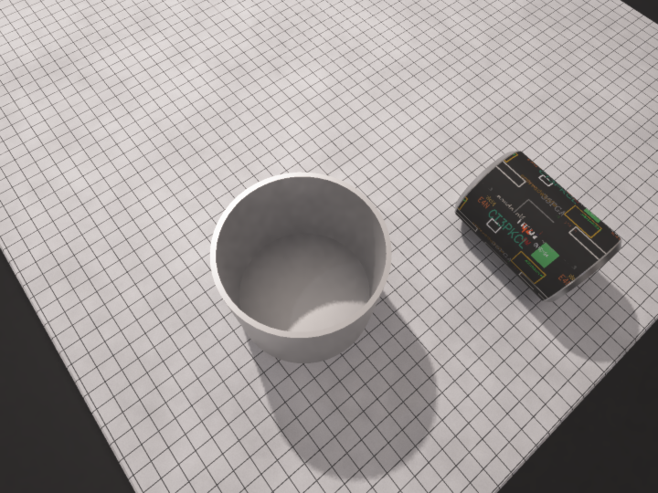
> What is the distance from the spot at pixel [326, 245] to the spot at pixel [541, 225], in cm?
17
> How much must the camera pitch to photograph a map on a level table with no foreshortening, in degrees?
25
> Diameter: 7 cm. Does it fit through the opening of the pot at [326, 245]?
Yes.
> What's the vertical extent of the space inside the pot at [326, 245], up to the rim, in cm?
9
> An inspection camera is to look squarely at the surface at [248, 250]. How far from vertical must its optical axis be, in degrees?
89
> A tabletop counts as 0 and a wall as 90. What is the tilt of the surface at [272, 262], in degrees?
0
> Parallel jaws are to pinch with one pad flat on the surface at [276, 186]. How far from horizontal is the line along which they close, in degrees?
0
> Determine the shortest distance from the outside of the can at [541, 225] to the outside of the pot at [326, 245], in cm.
9
